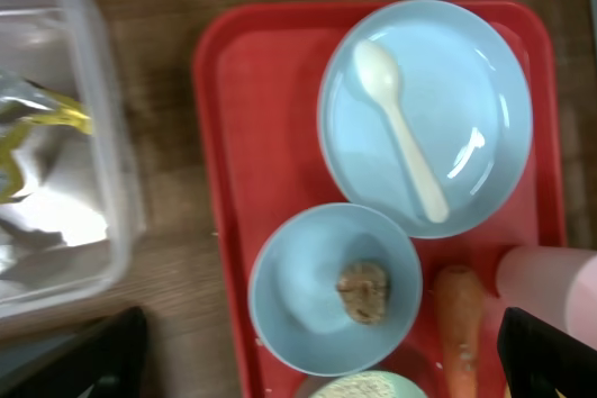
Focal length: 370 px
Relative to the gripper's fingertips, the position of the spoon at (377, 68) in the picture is higher.
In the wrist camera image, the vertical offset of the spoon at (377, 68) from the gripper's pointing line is 38 millimeters up.
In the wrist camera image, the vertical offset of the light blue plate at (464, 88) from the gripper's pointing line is 20 millimeters up.
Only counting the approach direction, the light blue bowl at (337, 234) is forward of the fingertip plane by 174 millimeters.
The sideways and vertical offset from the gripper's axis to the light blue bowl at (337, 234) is 9 millimeters right and 80 millimeters down.
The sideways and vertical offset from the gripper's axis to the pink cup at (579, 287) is 173 millimeters right and 91 millimeters down.
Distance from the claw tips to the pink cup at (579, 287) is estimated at 231 millimeters.
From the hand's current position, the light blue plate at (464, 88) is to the right.
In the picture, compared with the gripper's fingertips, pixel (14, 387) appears lower.
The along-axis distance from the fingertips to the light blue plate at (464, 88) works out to 242 millimeters.
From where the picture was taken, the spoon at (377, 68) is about 278 millimeters away.
